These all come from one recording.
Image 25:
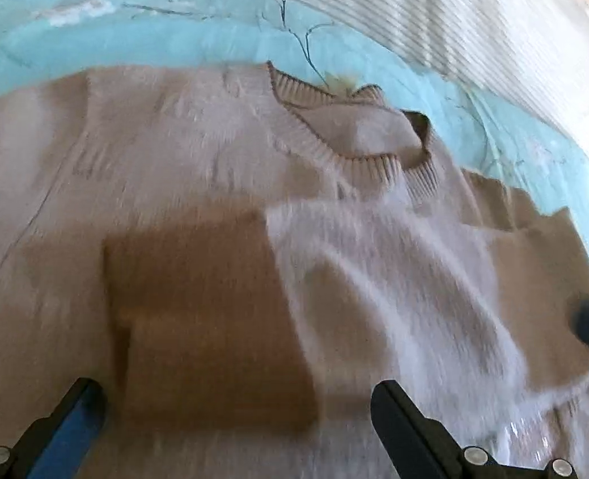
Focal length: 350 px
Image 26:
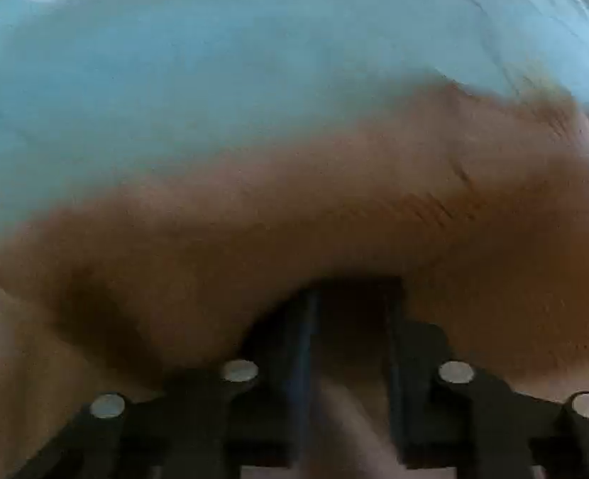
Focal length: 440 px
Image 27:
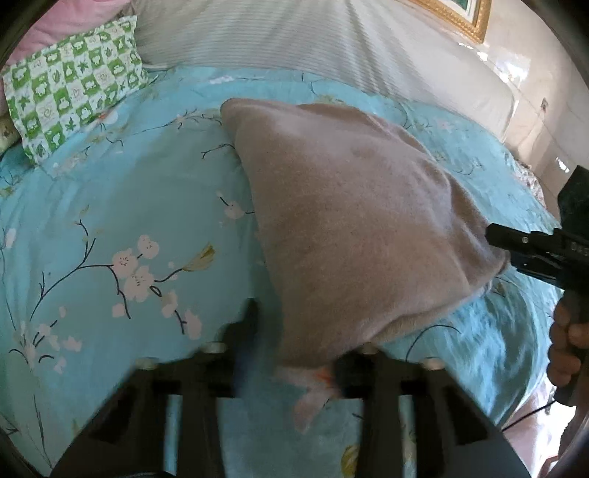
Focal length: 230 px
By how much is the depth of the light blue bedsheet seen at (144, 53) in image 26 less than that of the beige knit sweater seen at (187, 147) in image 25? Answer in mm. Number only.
41

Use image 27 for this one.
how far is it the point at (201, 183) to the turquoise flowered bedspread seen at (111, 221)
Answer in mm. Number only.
94

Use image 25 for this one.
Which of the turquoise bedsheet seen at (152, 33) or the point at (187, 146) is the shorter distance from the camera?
point at (187, 146)

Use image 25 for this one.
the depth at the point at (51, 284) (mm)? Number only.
106

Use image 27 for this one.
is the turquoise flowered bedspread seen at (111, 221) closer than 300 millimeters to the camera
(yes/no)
yes

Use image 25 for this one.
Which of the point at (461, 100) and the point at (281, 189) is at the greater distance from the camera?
point at (461, 100)

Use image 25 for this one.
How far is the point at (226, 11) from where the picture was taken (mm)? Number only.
271

